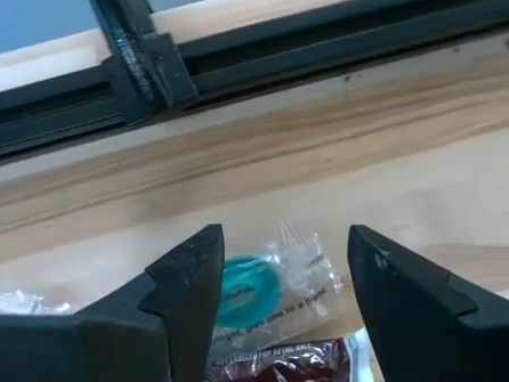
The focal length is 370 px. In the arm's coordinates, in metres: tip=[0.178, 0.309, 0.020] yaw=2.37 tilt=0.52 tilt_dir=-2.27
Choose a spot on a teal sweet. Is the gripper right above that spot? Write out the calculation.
Teal sweet: pixel (255, 291)
Where the gripper would land: (287, 244)
Gap right in the image ~ -0.012 m
Gap up in the image ~ -0.017 m
Image right, in the arm's axes = (cos(yaw), sin(yaw)) = (cos(2.37), sin(2.37)) = (-0.717, 0.697)
Image up, in the arm's axes = (-sin(yaw), cos(yaw)) = (-0.697, -0.717)
Move = gap right * image right + gap up * image up = -0.012 * (-0.717, 0.697) + (-0.017) * (-0.697, -0.717) = (0.020, 0.004) m
Target = tip + move = (0.178, 0.309) + (0.020, 0.004) = (0.198, 0.313) m
Distance to move = sqrt(0.020**2 + 0.004**2) = 0.02040 m
Lined up (within 0.02 m)? 0.02040 >= 0.02, so no
